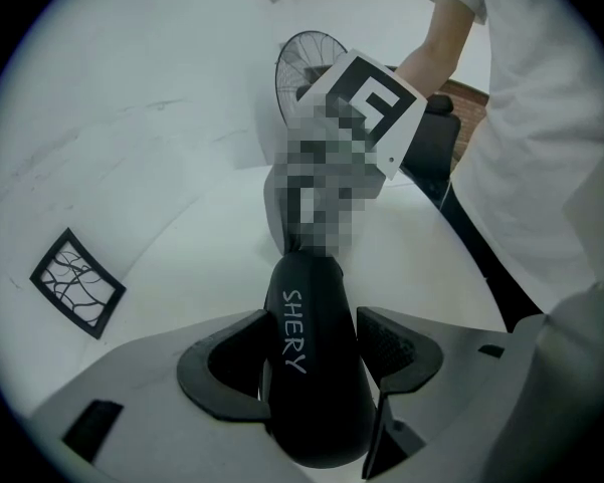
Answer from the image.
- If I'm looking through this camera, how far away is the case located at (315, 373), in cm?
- 7.8 cm
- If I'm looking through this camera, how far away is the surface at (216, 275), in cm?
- 19.5 cm
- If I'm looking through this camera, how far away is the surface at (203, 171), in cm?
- 39.7 cm
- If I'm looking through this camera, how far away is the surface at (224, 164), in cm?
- 48.1 cm
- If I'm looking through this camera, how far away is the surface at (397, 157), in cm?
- 8.8 cm
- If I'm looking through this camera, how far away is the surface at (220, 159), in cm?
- 45.8 cm
